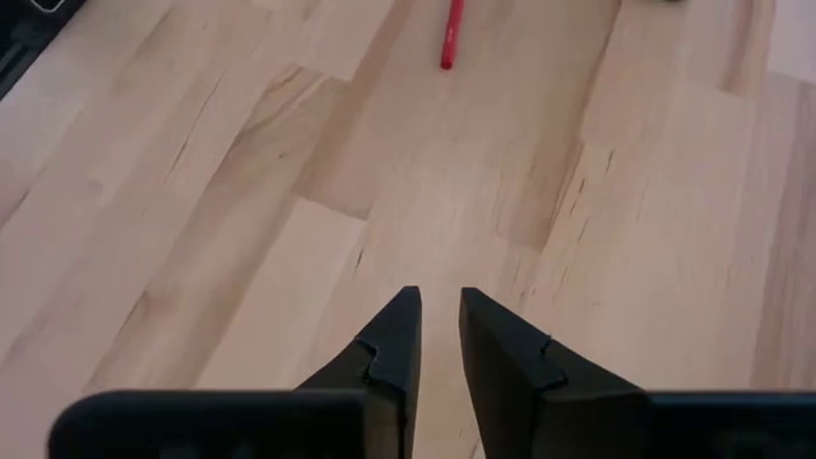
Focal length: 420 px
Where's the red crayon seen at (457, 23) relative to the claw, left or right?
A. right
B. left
A.
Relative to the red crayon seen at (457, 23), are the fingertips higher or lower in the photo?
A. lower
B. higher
A.
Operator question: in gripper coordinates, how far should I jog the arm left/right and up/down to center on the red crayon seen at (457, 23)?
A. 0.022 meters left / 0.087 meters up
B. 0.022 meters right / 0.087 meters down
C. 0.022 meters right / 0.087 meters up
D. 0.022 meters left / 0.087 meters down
C.
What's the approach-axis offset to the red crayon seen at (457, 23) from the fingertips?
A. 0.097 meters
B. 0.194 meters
B.
